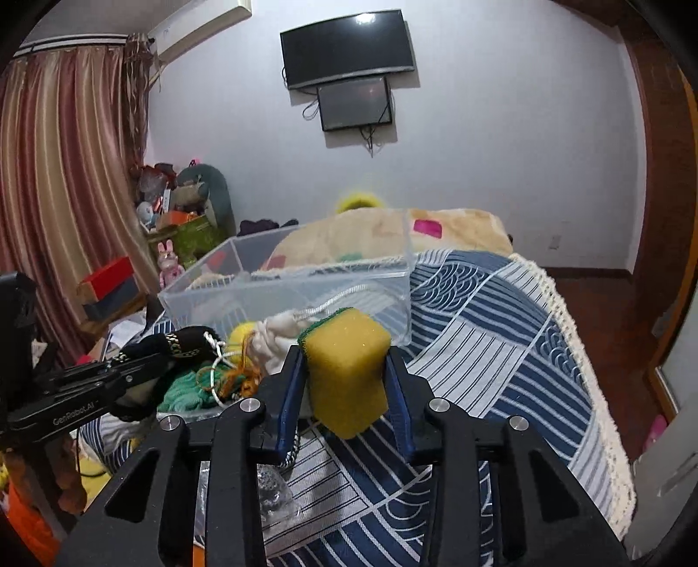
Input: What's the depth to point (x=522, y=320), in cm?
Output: I'd estimate 18.6 centimeters.
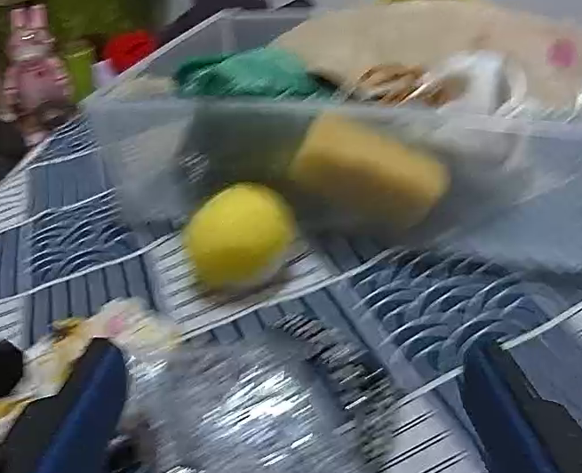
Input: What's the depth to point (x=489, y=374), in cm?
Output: I'd estimate 9.8 centimeters.
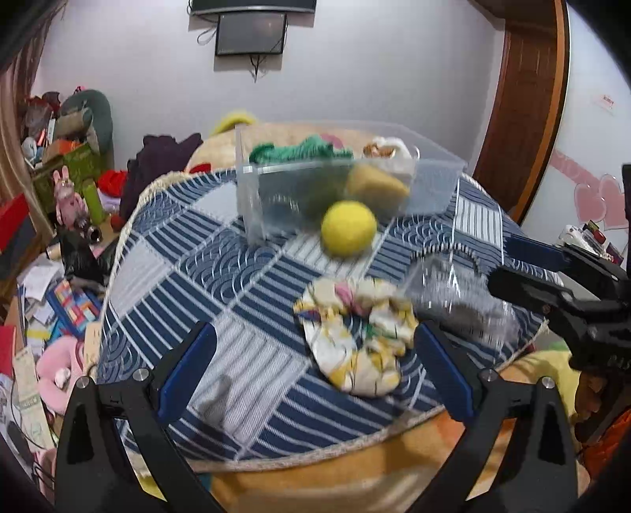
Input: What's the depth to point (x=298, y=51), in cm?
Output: I'd estimate 109.0 centimeters.
